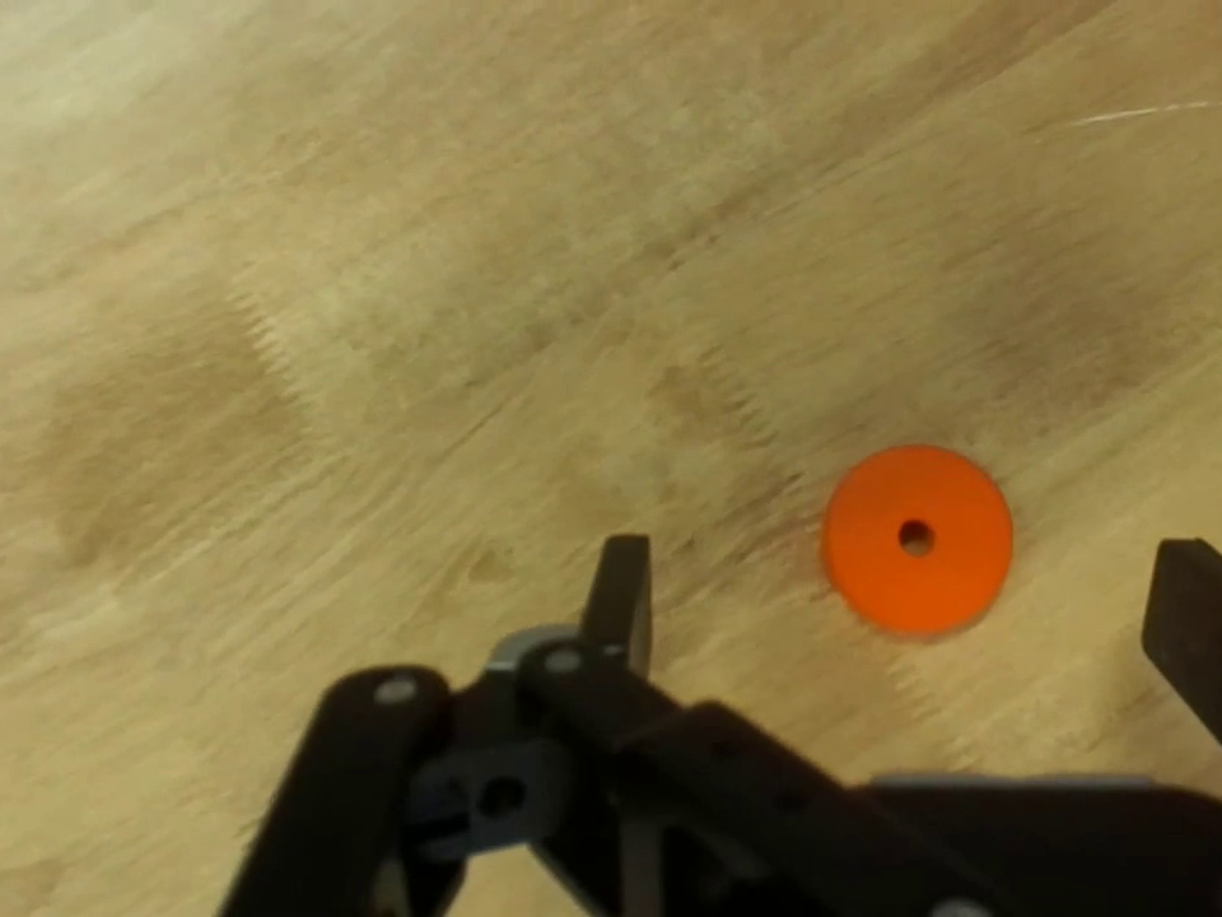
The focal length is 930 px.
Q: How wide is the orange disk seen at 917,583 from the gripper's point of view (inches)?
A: 1.5
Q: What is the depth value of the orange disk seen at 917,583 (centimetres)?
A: 18.5
